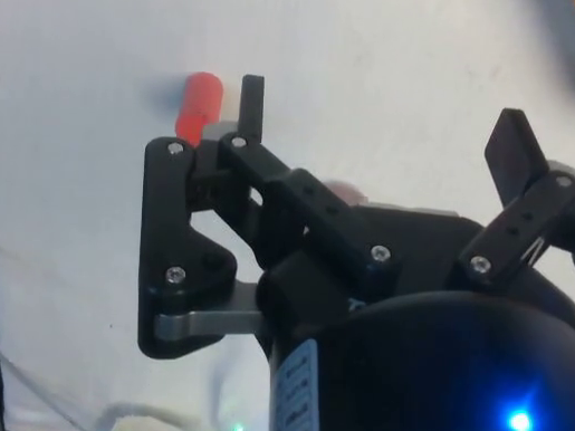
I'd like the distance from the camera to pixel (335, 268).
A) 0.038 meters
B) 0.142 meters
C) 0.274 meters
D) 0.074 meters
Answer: B)
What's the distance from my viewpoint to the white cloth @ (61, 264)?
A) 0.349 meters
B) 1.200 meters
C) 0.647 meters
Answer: C)
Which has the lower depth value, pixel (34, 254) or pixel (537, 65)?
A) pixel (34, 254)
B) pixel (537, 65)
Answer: B)
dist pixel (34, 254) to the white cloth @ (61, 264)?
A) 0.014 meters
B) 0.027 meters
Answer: B)
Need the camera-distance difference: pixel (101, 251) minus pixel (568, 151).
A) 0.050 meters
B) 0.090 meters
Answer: B)
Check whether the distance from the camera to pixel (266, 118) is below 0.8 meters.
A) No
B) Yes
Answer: B)
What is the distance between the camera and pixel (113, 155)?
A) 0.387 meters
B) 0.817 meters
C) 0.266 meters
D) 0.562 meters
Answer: D)
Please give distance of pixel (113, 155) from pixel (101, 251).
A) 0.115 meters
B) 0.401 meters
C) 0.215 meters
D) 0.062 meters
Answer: A)
